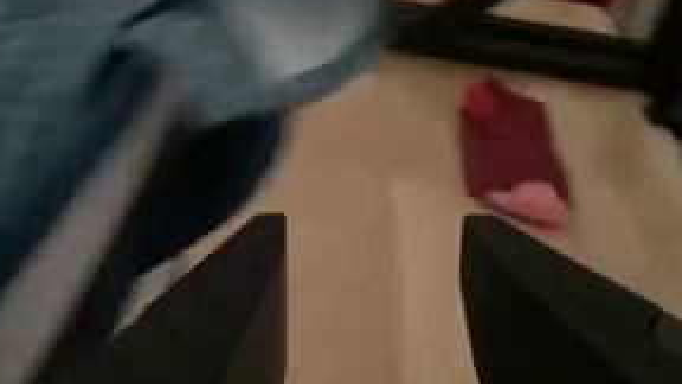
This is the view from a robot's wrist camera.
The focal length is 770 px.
Identify the one closer to the camera: the spot at (578, 88) or the spot at (600, 368). Answer: the spot at (600, 368)
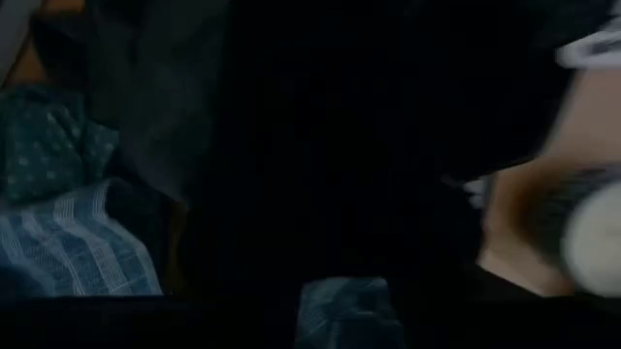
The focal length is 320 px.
Identify the one closer to the camera: the spot at (190, 30) or the spot at (88, 134). Answer: the spot at (190, 30)
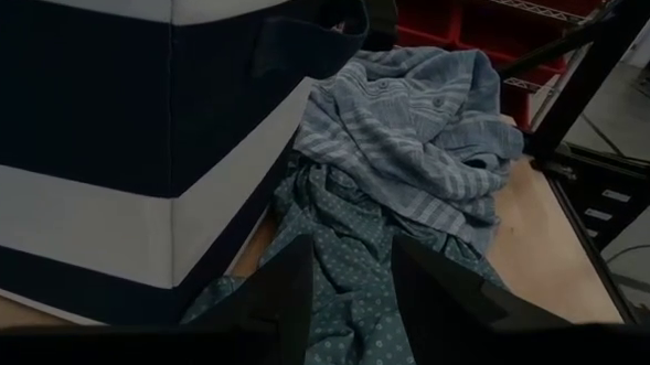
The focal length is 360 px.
Identify the one closer to the camera: the spot at (579, 231) or the spot at (80, 50). Answer: the spot at (80, 50)
